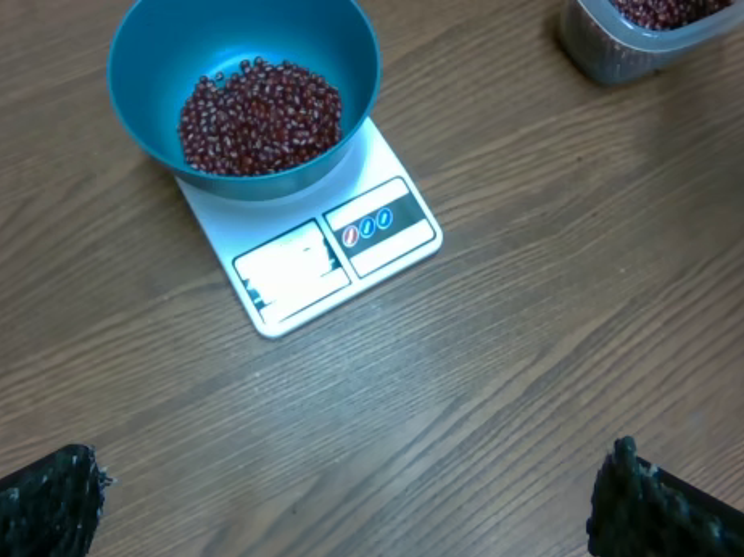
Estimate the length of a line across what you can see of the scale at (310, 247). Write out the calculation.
Real size ≈ 15.1 cm
Edge pixels: (221, 262), (402, 166)
Size in the image = √((402 − 221)² + (262 − 166)²) = 205 px
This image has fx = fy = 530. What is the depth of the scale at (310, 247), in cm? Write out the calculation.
Depth = focal length × real size ÷ size in the image = 530 × 15.1 ÷ 205 = 39.0 cm
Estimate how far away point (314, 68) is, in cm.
38.9
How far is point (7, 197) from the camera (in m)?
0.396
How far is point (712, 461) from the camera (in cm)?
36.2
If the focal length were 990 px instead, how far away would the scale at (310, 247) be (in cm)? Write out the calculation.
Depth = focal length × real size ÷ size in the image = 990 × 15.1 ÷ 205 = 72.9 cm
